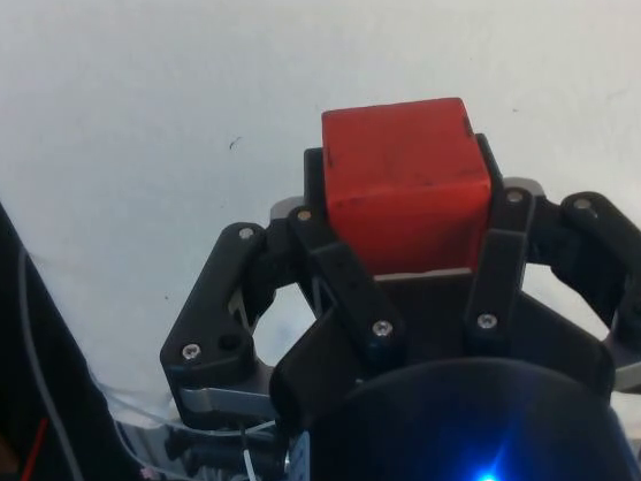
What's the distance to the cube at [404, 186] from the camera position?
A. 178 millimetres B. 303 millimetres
A
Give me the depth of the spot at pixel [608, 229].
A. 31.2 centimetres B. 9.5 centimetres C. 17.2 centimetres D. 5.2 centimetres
C
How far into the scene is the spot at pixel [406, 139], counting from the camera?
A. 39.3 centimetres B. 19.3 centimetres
B
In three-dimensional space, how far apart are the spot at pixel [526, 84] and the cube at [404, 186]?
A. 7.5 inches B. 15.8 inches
B
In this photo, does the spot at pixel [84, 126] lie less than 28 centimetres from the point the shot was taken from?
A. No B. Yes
A
